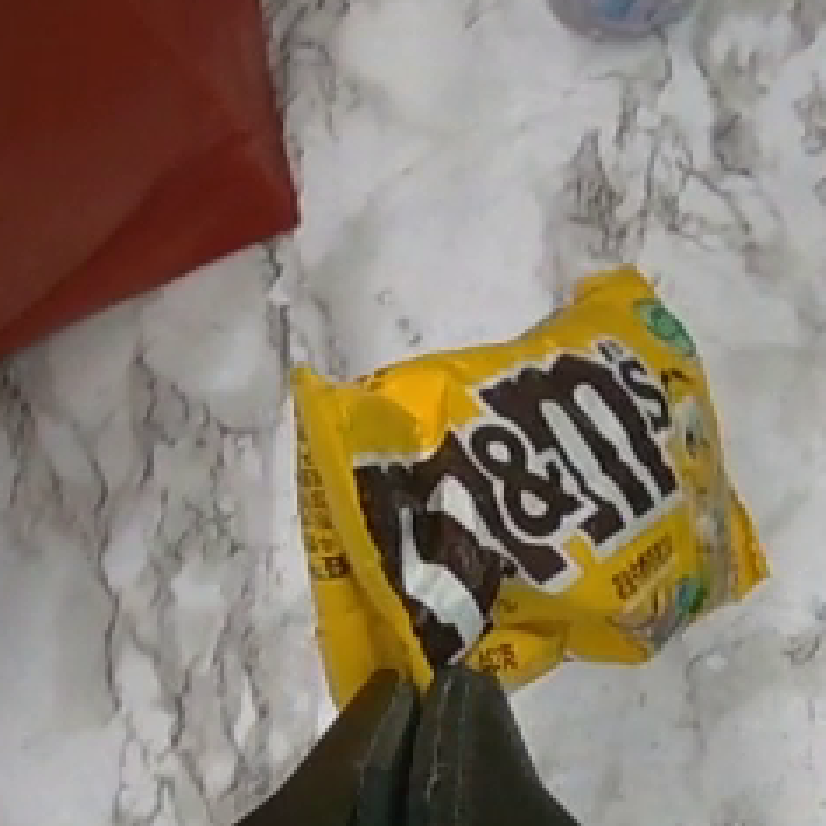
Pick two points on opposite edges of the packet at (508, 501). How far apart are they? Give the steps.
True size ≈ 4.2 cm
Edges: (460, 350), (560, 664)
Size in the image = √((560 - 460)² + (664 - 350)²) = 330 px
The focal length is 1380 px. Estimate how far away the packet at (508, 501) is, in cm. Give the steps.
Depth = focal length × true size / size in the image = 1380 × 4.2 / 330 = 17.6 cm
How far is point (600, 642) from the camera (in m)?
0.168
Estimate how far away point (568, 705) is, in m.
0.436
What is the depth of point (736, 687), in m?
0.440
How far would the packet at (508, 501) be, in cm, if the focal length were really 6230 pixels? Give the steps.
Depth = focal length × true size / size in the image = 6230 × 4.2 / 330 = 79.3 cm
